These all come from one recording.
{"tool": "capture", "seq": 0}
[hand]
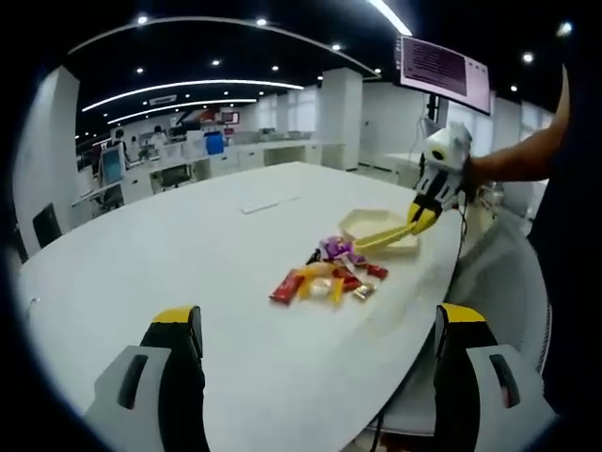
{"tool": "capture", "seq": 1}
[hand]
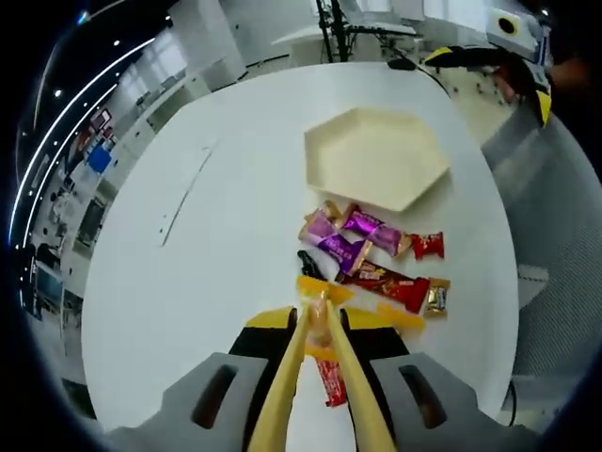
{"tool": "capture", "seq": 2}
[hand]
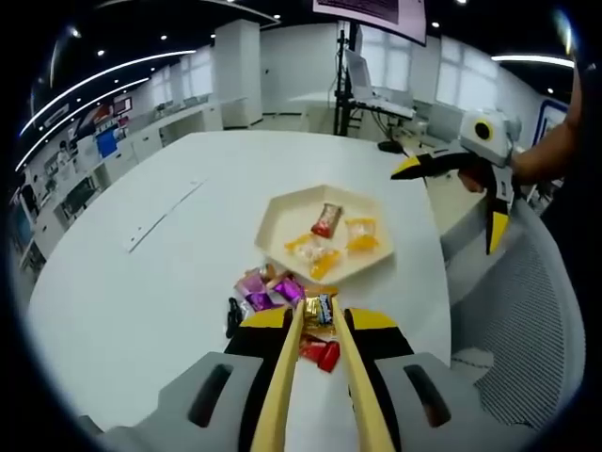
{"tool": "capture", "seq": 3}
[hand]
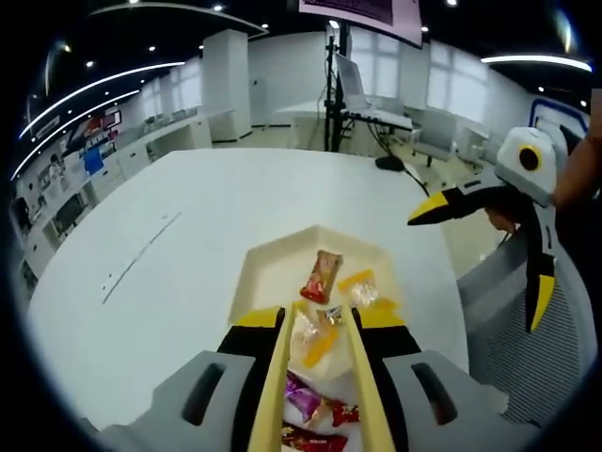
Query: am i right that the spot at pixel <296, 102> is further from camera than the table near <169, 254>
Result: yep
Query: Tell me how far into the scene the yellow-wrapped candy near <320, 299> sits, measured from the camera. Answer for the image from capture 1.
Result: about 13.8cm
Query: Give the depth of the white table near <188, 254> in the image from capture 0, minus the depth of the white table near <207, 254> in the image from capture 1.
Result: 13.2cm
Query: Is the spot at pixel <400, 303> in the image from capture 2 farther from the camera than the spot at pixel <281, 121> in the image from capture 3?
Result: nope
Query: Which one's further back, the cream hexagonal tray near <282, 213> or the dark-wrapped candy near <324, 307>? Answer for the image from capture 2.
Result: the cream hexagonal tray
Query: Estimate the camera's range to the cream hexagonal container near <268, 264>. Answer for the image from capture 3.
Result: about 27.7cm
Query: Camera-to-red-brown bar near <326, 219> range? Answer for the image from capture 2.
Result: about 33.2cm
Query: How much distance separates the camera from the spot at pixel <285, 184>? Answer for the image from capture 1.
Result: about 29.6cm
